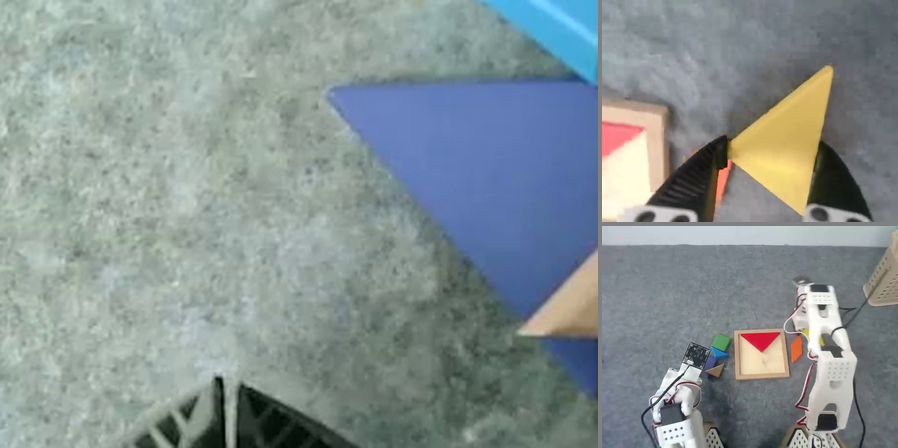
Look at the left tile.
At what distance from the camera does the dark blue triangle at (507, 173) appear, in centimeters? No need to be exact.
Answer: I'd say 13 cm.
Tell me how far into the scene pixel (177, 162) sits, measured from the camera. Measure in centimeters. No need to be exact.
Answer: Pixel (177, 162) sits about 15 cm away.
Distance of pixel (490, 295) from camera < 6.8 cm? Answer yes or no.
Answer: no
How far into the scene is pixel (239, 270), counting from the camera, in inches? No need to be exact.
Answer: Looks like 6 in.
